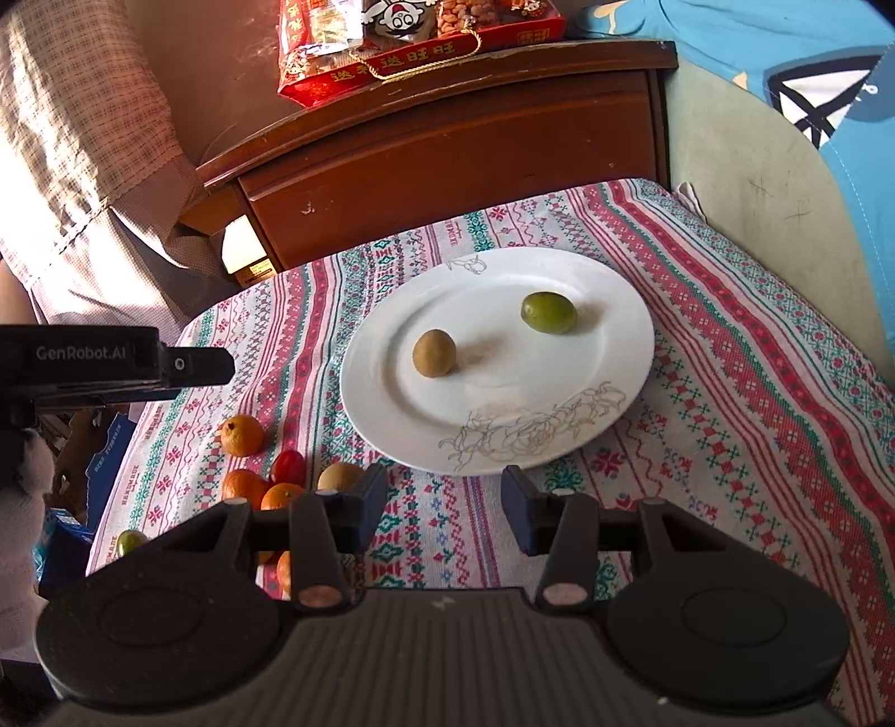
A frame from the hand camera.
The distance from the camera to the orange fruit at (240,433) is 25.6cm.
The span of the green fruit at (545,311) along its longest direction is 3.6cm.
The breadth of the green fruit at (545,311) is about 2.6cm.
